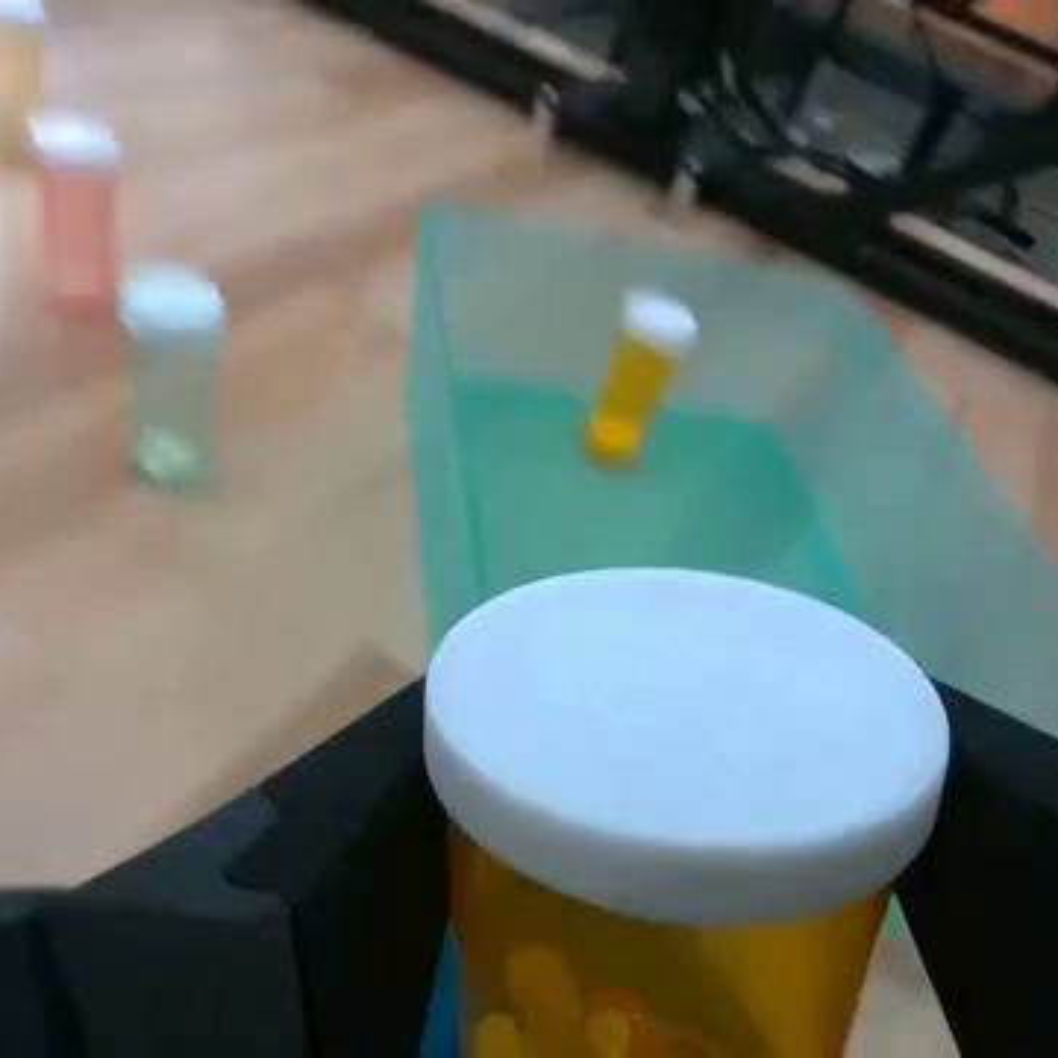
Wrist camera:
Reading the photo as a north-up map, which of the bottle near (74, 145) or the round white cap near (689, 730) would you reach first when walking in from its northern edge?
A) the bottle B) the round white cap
A) the bottle
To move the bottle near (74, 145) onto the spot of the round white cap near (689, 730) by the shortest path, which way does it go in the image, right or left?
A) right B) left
A) right
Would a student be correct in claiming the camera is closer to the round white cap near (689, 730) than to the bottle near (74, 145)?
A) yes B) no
A) yes
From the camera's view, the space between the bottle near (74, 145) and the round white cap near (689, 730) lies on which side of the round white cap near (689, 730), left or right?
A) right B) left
B) left
